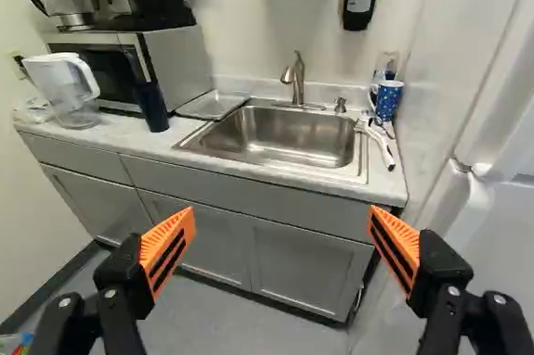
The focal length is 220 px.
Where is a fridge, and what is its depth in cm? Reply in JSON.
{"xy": [482, 122], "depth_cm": 29.1}
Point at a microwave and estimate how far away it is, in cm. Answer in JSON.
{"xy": [169, 59], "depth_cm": 87.9}
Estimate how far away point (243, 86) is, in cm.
111.0
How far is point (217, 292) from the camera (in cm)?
110.4
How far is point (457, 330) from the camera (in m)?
0.09
